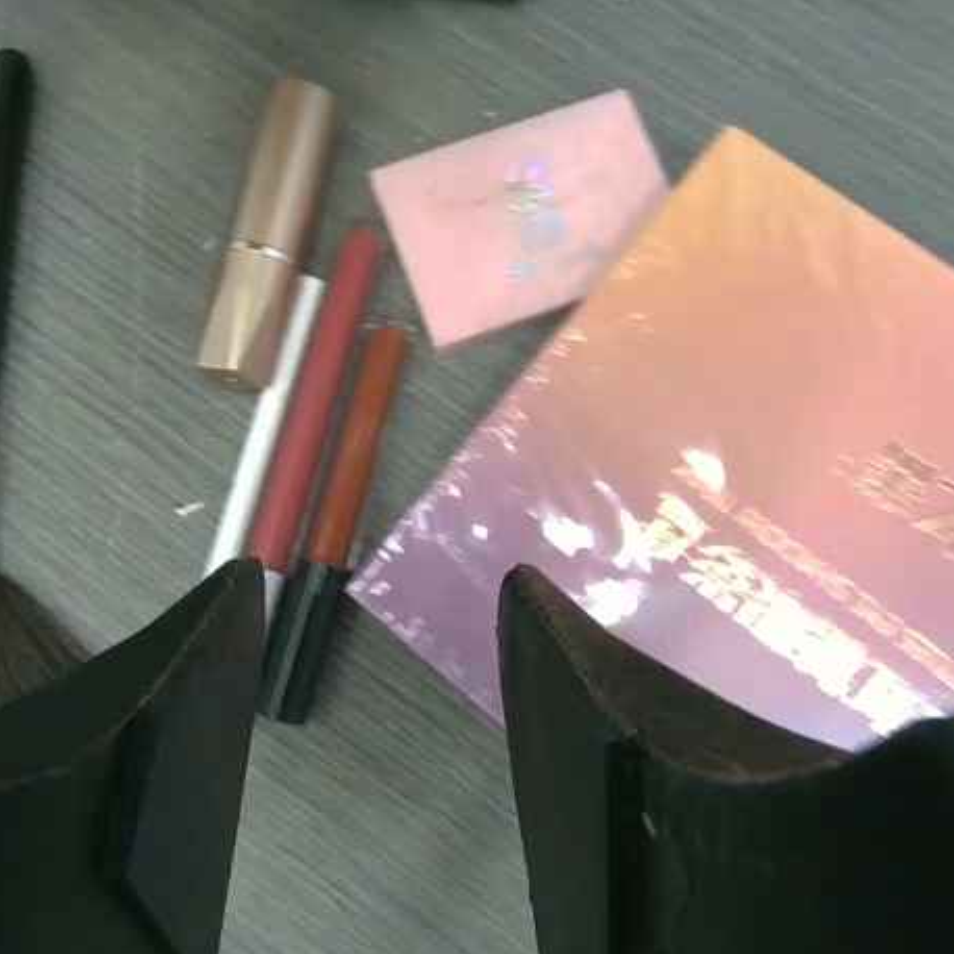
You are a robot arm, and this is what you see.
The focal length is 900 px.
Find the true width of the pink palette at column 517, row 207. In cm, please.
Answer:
~7.2 centimeters
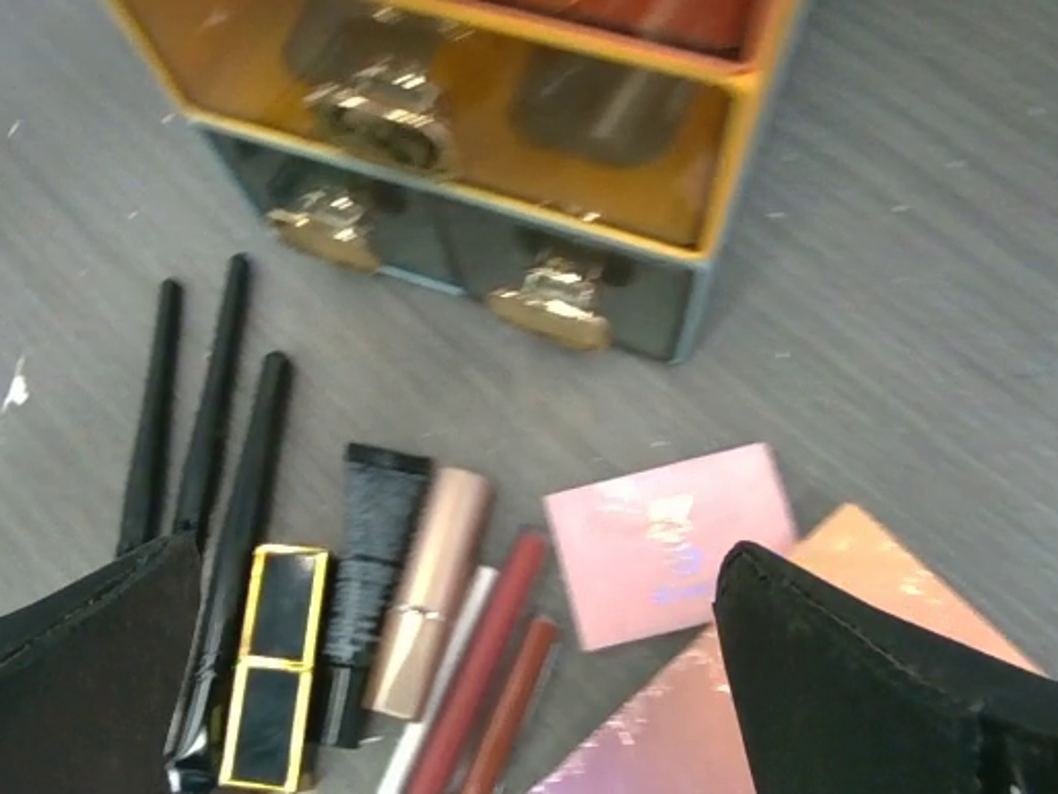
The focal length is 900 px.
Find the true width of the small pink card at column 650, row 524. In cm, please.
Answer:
~5.1 centimeters
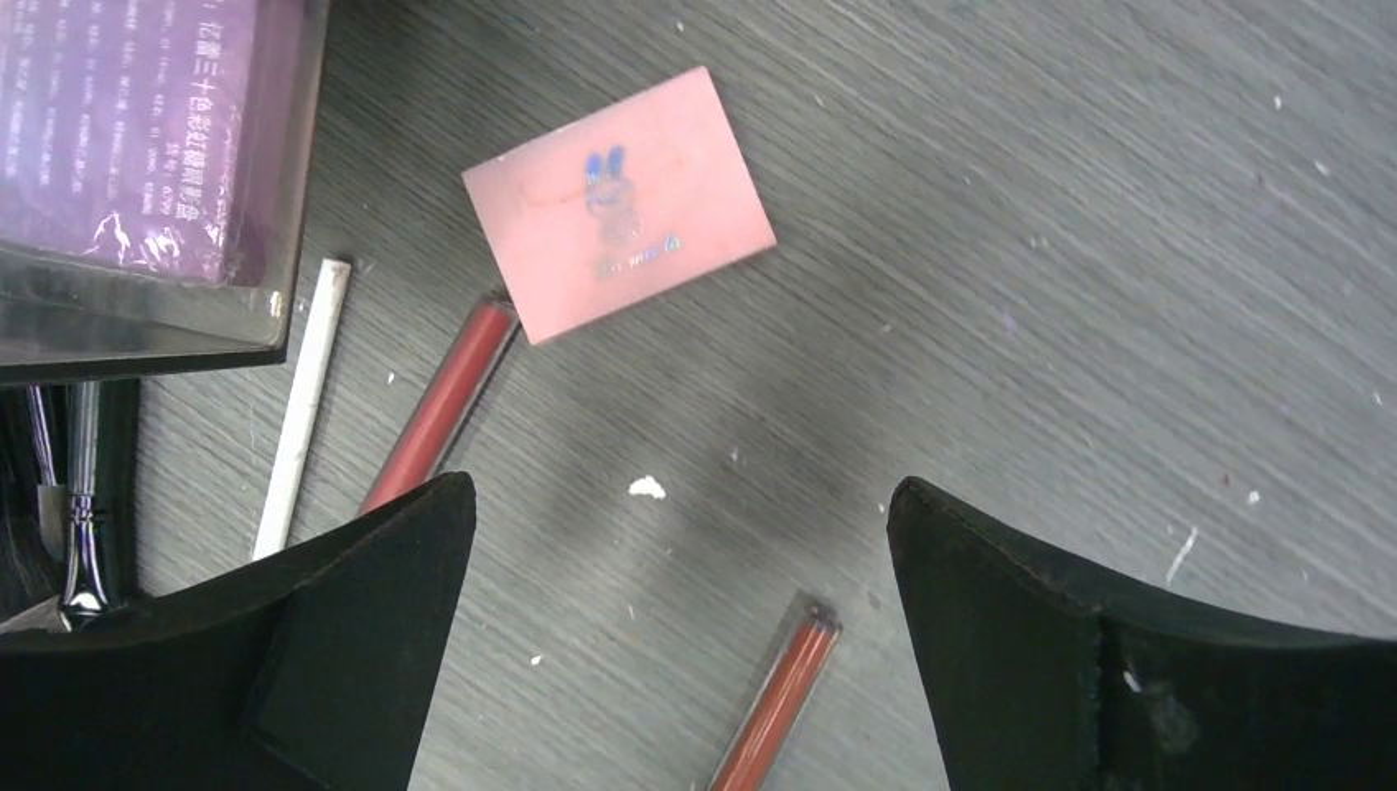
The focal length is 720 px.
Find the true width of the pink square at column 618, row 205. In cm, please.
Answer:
~5.0 centimeters
